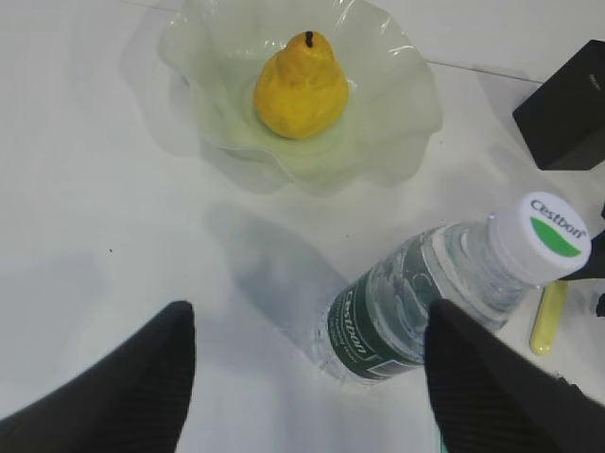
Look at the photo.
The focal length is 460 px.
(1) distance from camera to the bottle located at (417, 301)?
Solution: I'd estimate 20.8 cm.
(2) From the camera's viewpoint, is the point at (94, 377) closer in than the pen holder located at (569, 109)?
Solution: Yes
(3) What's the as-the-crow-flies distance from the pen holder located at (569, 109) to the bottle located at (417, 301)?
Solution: Straight line: 32.8 cm.
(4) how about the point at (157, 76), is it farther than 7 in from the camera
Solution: Yes
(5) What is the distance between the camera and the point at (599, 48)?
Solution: Maybe 41.1 cm.
